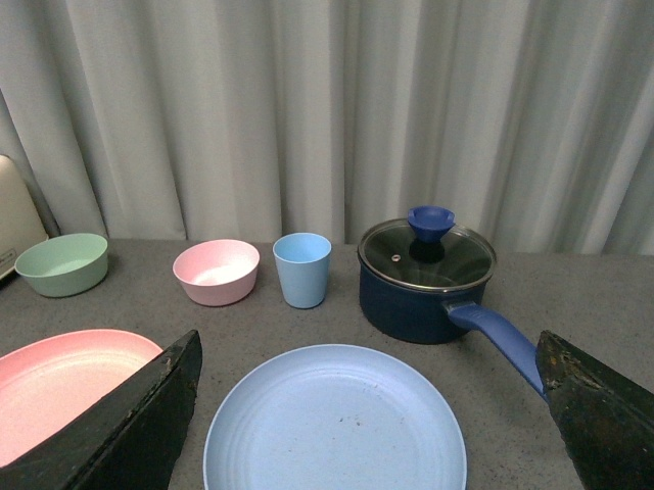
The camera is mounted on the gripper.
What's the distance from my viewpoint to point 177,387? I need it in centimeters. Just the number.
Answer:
8.5
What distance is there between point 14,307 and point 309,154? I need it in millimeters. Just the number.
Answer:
480
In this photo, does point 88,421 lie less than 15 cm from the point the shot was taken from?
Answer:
Yes.
